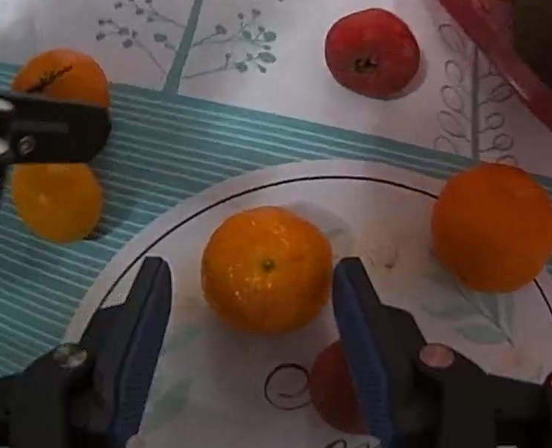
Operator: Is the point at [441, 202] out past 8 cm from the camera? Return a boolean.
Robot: true
